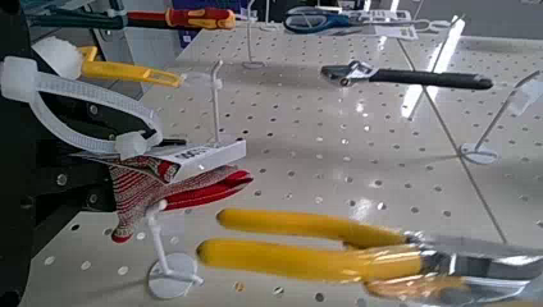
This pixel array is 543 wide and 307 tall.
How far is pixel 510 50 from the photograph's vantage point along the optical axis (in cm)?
52.1

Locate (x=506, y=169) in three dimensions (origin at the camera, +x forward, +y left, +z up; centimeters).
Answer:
(29.1, -24.8, -1.5)

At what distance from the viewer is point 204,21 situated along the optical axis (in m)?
0.40

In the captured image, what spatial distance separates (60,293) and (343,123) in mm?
311

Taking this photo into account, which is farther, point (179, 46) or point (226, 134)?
point (179, 46)

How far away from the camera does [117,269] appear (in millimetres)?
204

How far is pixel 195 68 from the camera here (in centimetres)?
44.0

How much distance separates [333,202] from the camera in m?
0.26

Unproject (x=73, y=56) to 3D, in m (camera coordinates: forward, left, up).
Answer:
(0.271, 0.197, 0.098)

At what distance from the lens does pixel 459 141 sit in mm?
323

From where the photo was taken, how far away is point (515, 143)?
1.052 ft

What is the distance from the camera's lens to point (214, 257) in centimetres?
11.0

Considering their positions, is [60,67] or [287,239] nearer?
[287,239]

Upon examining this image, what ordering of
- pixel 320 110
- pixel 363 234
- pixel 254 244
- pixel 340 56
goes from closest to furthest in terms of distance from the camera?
pixel 254 244, pixel 363 234, pixel 320 110, pixel 340 56

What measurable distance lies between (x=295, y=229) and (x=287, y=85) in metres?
0.30

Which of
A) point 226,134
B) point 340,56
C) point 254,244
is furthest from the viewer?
point 340,56

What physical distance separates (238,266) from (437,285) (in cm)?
8.2

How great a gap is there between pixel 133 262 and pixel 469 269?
0.21m

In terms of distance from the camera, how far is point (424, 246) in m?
0.13

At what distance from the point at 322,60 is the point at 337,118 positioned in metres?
0.17

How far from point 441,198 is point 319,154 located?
12.4 centimetres

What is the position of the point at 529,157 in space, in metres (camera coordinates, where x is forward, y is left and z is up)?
(0.304, -0.284, -0.003)
